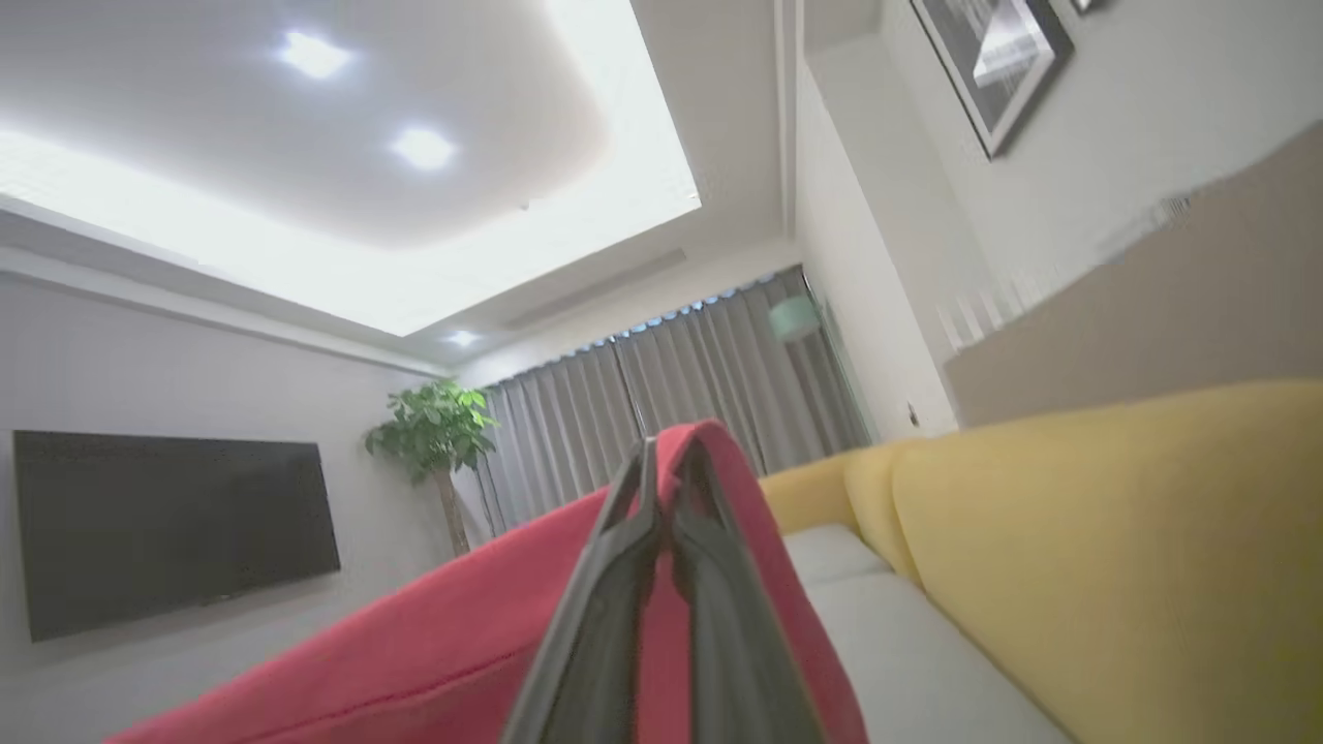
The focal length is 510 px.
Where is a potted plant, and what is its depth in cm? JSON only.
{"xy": [429, 437], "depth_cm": 327.6}
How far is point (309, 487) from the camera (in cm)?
264.9
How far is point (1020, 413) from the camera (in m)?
1.214
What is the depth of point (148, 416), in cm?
213.0
